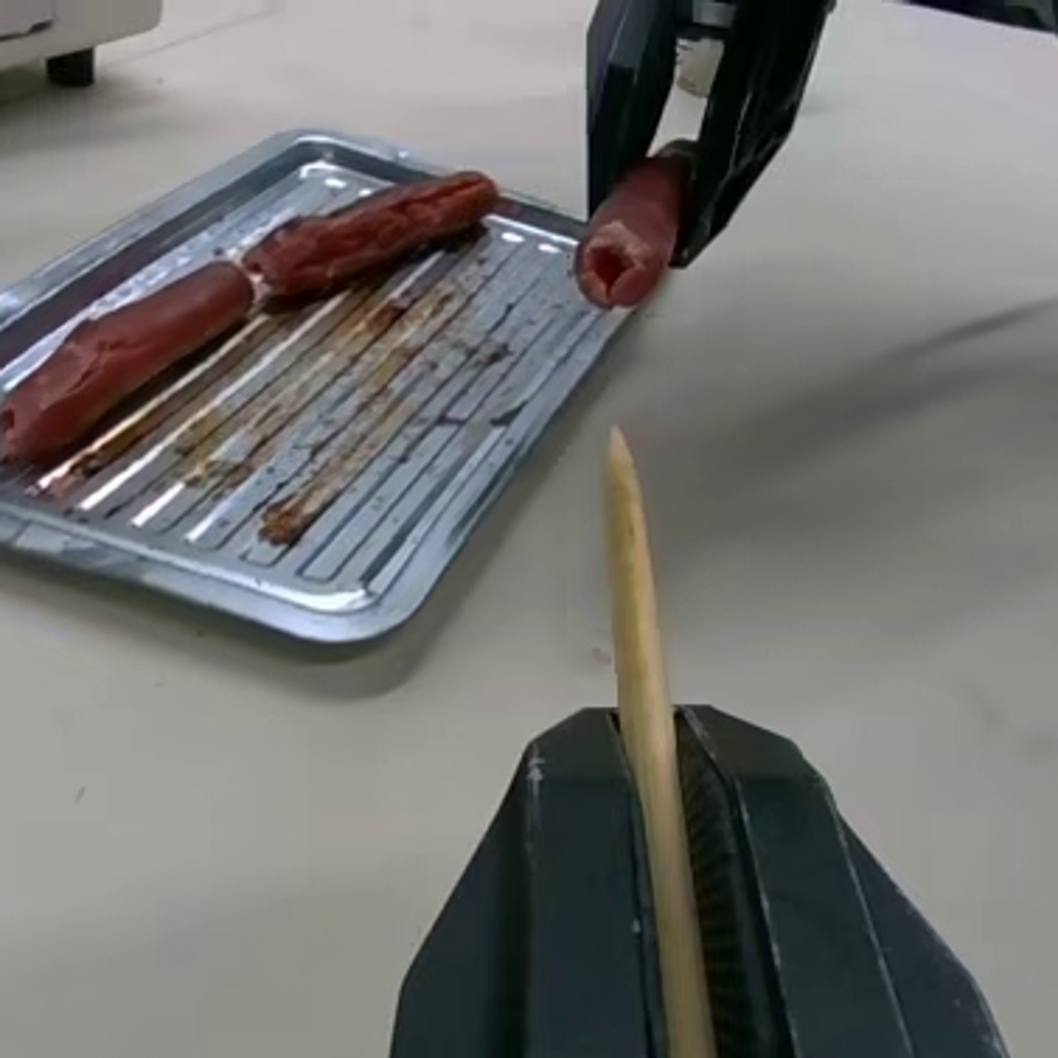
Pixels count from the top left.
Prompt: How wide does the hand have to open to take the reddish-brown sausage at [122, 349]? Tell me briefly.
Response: About 0.018 m.

